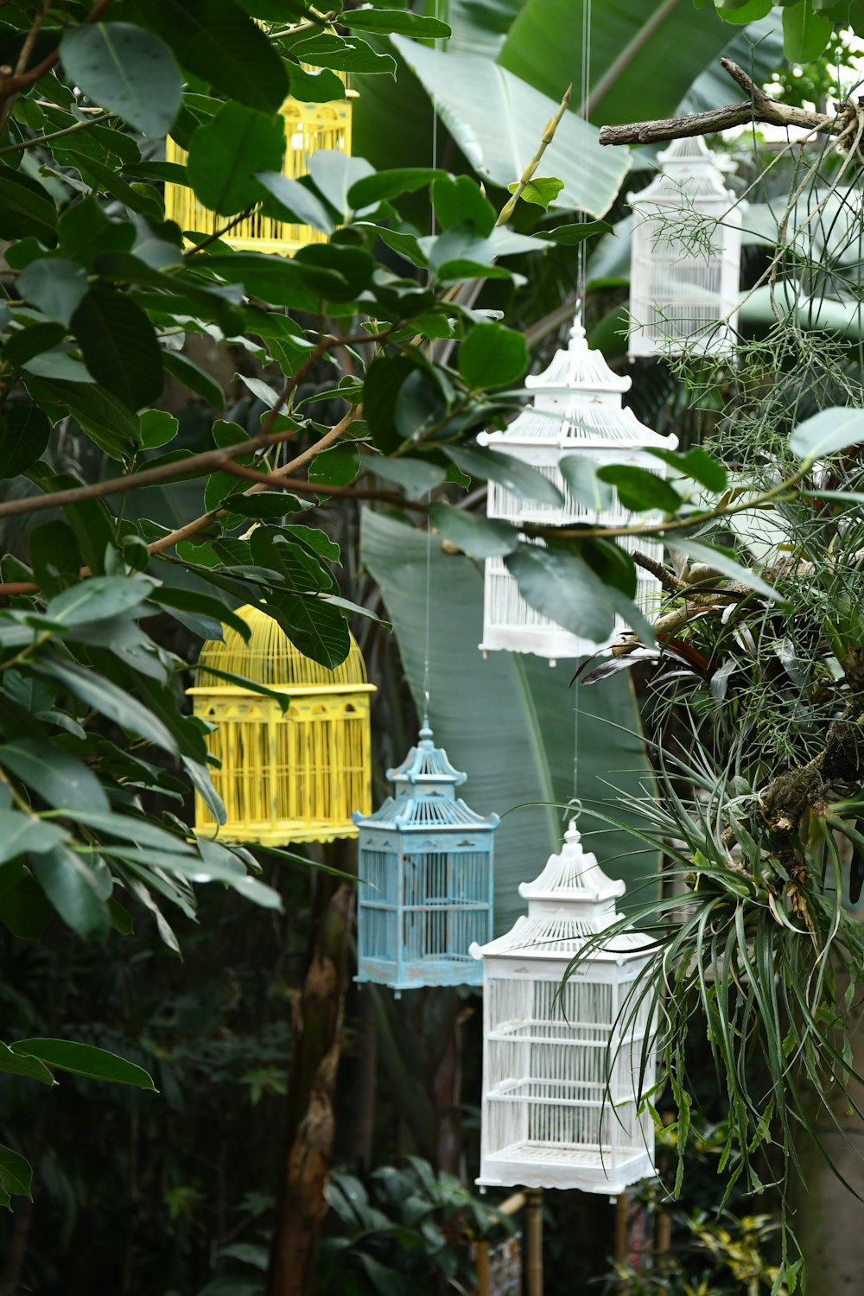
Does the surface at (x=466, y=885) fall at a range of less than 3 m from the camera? No.
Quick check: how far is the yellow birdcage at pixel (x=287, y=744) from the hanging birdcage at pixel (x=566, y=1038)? 0.85 m.
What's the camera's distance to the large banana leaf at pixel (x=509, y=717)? 4.36 m.
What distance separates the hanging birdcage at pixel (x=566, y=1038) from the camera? 3.72 m.
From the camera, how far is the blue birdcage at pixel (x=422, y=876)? 4.08 m.
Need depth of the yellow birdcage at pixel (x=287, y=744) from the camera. 4.21 m.
